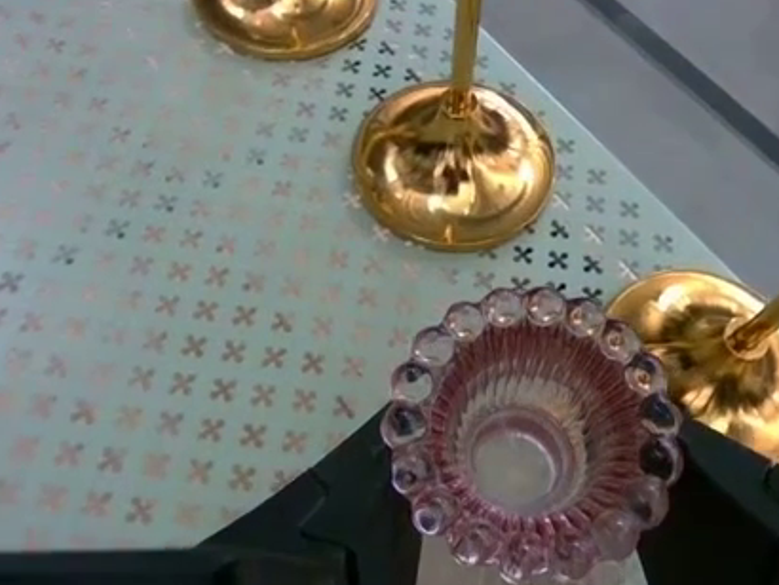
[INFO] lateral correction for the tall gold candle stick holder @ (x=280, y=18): Left
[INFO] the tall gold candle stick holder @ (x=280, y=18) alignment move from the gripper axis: Left: 79 millimeters / up: 79 millimeters
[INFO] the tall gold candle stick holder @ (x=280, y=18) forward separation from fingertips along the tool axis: 143 millimeters
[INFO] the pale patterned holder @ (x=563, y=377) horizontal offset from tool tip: 1 millimeter right
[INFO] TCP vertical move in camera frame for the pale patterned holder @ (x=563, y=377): Up
